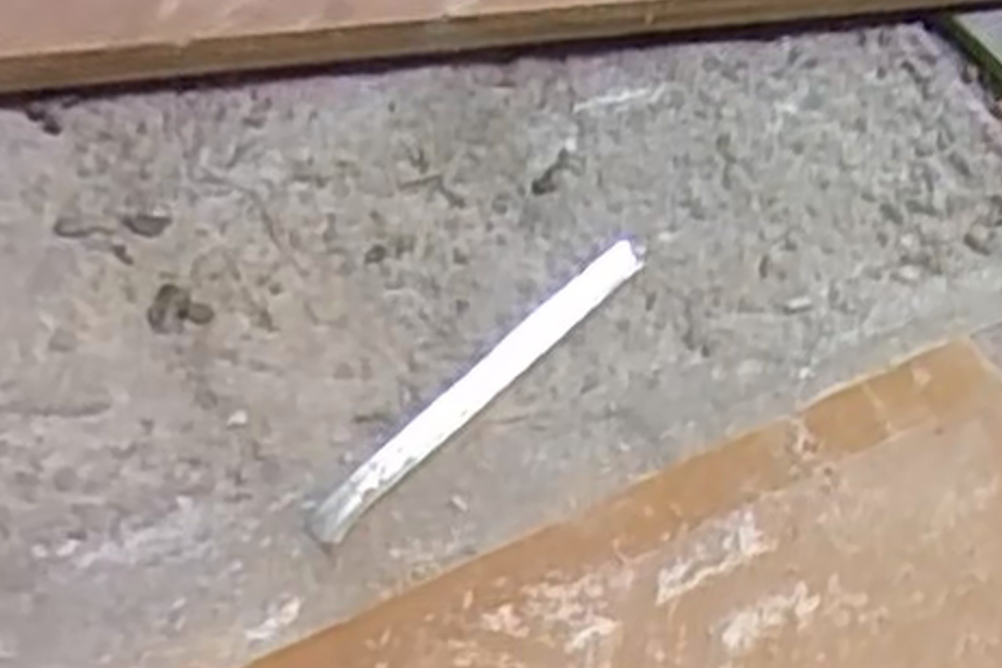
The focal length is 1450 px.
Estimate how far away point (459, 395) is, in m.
0.560
